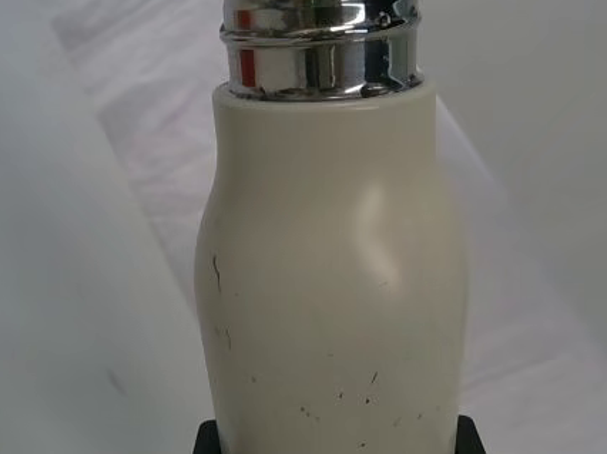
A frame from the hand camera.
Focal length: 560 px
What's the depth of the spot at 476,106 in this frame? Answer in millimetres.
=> 754 millimetres
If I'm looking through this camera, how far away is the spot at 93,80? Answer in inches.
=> 25.9 inches
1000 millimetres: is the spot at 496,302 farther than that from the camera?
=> no
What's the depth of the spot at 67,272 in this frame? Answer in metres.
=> 0.371 metres
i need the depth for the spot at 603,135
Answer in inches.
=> 27.7 inches
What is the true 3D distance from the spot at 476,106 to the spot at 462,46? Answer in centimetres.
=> 8.0 centimetres
